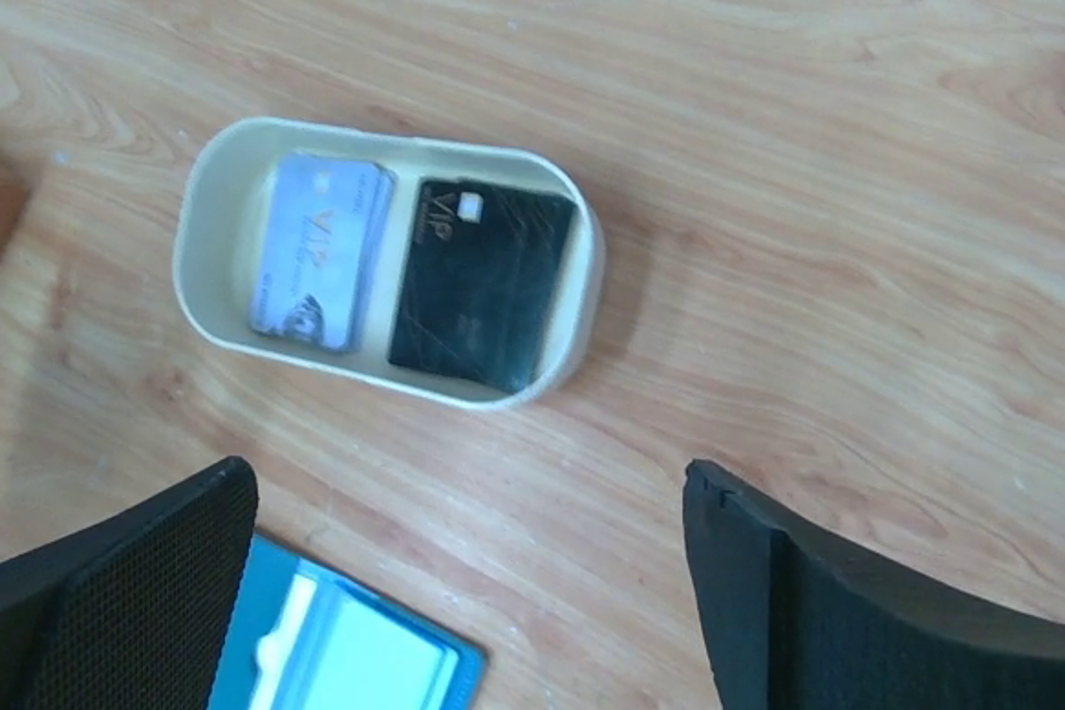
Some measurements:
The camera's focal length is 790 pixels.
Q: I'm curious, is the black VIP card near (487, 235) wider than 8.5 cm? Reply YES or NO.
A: NO
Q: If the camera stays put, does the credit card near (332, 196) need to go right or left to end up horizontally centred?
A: right
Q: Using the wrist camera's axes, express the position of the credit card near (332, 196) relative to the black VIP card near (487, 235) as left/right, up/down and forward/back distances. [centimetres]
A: left by 7.3, then up by 2.2, then forward by 2.4
